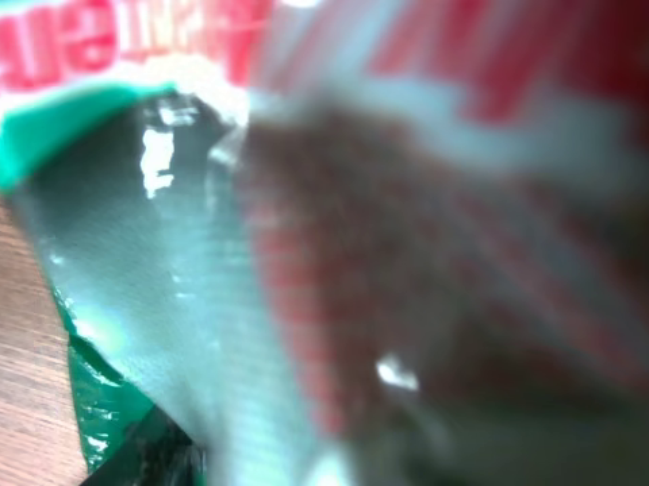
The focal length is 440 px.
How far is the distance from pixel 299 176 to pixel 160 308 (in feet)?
0.133

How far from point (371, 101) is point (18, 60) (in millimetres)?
70

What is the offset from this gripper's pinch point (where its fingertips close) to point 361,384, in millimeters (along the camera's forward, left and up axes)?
(3, -16, 3)

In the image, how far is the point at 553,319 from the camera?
0.087 metres

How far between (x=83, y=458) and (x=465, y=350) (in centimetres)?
12.6

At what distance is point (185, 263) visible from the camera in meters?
0.093

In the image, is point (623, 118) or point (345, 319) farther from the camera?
point (345, 319)

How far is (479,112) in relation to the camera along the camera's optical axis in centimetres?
7.6

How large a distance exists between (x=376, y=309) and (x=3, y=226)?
0.093 metres

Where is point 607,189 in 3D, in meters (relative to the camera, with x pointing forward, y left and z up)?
(0.077, -0.048, 0.009)

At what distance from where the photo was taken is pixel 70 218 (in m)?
0.095

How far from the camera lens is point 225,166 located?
8.7 centimetres

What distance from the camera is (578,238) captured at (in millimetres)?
81

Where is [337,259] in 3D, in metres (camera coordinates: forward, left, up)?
(0.090, -0.002, -0.003)

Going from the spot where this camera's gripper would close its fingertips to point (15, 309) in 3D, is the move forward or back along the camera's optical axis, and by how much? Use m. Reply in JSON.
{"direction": "forward", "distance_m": 0.020}

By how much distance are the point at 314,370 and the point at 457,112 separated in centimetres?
5.9

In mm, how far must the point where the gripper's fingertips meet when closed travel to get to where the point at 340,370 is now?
13

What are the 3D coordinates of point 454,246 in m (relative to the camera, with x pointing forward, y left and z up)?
(0.086, -0.025, -0.001)

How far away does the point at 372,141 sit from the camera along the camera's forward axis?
3.18 inches

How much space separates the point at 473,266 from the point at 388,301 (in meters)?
0.018

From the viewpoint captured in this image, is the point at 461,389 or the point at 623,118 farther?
the point at 461,389

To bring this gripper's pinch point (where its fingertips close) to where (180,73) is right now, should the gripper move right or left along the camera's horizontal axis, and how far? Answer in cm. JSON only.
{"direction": "left", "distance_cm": 1.9}

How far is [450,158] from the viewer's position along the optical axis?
0.080 m

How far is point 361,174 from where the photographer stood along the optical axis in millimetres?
84

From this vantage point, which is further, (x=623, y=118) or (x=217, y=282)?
(x=217, y=282)
